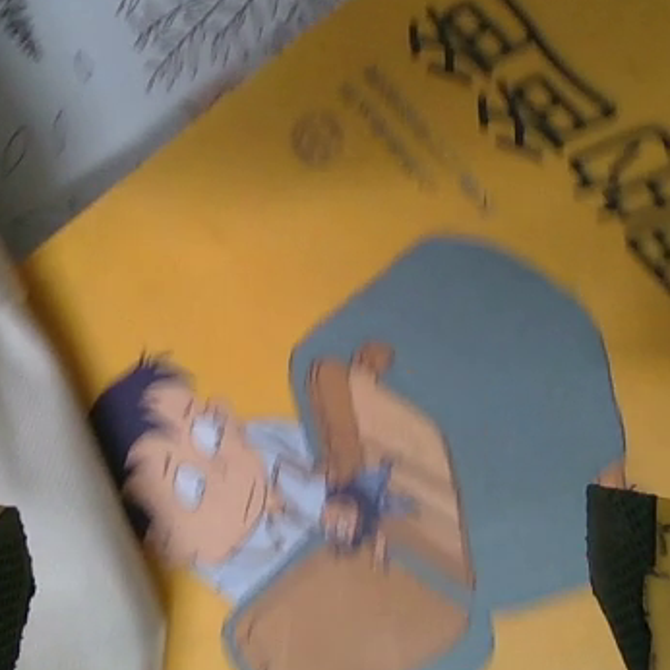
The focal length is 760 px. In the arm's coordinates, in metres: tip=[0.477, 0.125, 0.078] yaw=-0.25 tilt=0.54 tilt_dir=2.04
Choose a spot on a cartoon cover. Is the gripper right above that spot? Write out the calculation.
Cartoon cover: at (456, 425)
Going straight down, the gripper lands at: (398, 442)
Error right in the image ≈ 0.010 m
Error up in the image ≈ 0.004 m
Image right, in the arm's axes = (cos(yaw), sin(yaw)) = (cos(-0.25), sin(-0.25)) = (0.969, -0.247)
Image up, in the arm's axes = (-sin(yaw), cos(yaw)) = (0.247, 0.969)
Move = error right · image right + error up · image up = 0.010 · (0.969, -0.247) + 0.004 · (0.247, 0.969) = (0.011, 0.001) m
Target = tip + move = (0.477, 0.125) + (0.011, 0.001) = (0.488, 0.126) m
Length of the move = √(0.011² + 0.001²) = 0.011 m
Lined up (within 0.02 m)? 0.011 < 0.02, so yes
